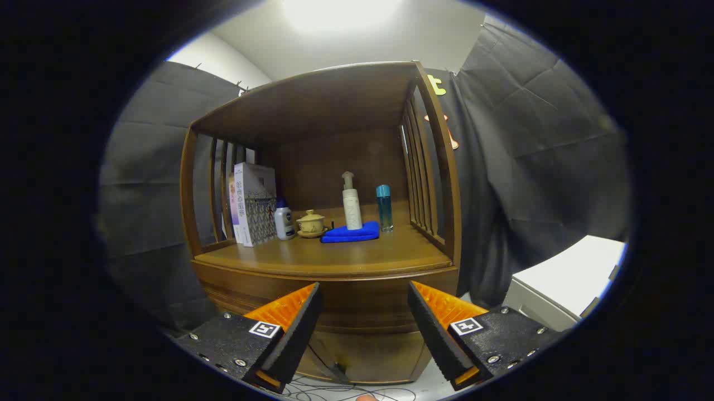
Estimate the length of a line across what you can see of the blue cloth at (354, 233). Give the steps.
True size: about 14.1 cm
Edges: (320, 239), (379, 229)
Apparent size = sqrt((379 - 320)^2 + (239 - 229)^2) = 60 px
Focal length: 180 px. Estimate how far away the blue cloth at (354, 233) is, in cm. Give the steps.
Depth = focal length * true size / apparent size = 180 * 14.1 / 60 = 42.3 cm
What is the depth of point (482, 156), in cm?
85.0
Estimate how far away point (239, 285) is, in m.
0.25
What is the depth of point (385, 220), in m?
0.49
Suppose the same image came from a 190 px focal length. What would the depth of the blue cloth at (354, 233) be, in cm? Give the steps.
Depth = focal length * true size / apparent size = 190 * 14.1 / 60 = 44.6 cm
